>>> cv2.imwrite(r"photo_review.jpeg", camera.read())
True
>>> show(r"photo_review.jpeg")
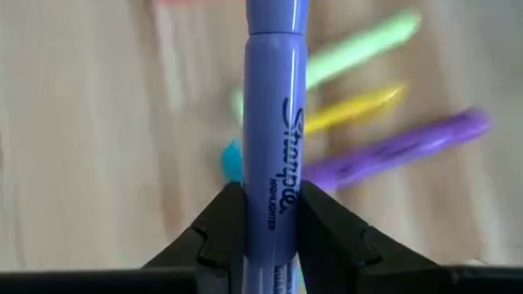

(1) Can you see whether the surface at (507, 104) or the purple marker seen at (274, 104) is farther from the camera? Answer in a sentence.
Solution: The surface at (507, 104) is farther.
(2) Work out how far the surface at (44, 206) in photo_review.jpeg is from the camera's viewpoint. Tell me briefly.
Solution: Approximately 0.181 metres.
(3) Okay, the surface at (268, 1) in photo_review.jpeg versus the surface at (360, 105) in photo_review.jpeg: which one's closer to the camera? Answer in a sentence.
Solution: The surface at (268, 1) in photo_review.jpeg is the nearer one.
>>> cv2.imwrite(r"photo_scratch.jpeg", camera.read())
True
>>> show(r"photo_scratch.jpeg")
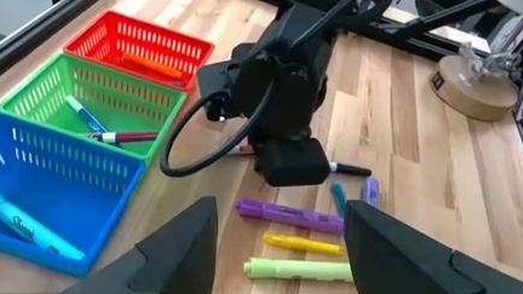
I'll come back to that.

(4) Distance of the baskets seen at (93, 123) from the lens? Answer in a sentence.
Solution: The depth is 0.436 metres.
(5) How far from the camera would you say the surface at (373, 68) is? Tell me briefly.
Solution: 0.694 metres from the camera.
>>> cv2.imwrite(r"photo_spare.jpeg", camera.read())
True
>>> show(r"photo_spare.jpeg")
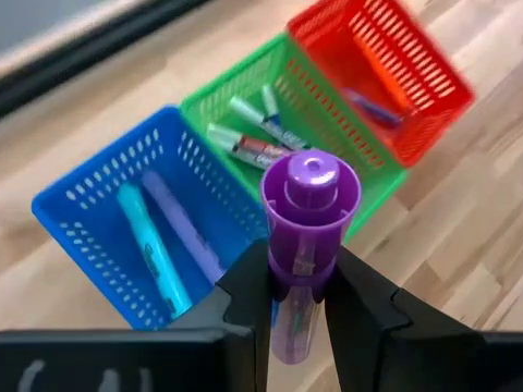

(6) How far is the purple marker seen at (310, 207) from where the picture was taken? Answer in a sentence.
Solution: That's 0.068 metres.
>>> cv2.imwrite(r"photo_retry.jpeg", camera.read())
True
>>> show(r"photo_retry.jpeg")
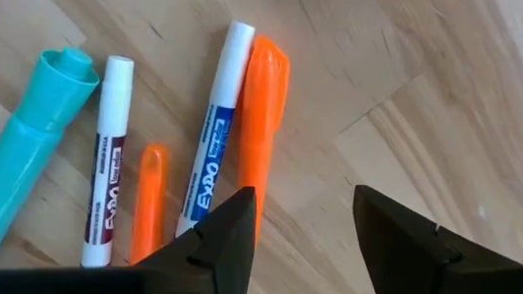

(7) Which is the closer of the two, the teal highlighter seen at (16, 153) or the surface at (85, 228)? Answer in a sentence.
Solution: The nearer one is the teal highlighter seen at (16, 153).
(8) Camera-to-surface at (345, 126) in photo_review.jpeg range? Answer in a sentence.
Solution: It's 0.210 metres away.
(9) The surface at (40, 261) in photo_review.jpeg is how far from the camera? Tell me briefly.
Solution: 0.179 metres.
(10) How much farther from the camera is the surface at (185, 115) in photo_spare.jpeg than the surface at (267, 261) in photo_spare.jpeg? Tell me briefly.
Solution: About 0.155 metres further away.
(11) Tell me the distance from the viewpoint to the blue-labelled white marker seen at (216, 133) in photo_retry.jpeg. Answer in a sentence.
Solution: The depth is 0.118 metres.
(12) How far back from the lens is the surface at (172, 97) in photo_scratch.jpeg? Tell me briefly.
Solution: Somewhere near 0.445 metres.
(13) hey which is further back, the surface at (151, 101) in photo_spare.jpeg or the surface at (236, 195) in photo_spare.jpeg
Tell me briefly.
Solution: The surface at (151, 101) in photo_spare.jpeg, I'd say.
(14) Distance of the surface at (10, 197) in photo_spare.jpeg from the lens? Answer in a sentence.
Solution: Its depth is about 0.265 metres.
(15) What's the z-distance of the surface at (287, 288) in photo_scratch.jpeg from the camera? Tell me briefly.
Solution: 0.372 metres from the camera.
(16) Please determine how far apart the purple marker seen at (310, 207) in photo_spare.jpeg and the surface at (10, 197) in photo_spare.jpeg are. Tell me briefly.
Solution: Around 0.278 metres.
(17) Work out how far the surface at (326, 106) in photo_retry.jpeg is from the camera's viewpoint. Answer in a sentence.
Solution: The camera is 0.122 metres from the surface at (326, 106) in photo_retry.jpeg.
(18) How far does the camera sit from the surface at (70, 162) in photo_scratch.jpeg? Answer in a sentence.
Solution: The camera is 0.378 metres from the surface at (70, 162) in photo_scratch.jpeg.
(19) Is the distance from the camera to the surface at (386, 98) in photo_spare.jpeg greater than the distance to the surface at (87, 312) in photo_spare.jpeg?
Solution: Yes.
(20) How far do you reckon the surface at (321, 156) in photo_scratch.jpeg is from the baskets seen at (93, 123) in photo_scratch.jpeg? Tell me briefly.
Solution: Around 0.255 metres, point to point.
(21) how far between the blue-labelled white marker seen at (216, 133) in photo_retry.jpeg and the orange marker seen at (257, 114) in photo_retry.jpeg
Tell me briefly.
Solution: Around 0.017 metres.
